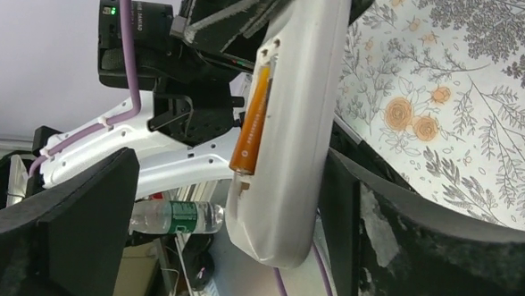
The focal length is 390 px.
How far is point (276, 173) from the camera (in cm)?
12.4
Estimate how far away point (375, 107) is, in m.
0.487
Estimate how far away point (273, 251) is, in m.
0.119
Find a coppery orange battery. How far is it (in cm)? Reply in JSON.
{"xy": [243, 162], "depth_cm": 13.8}
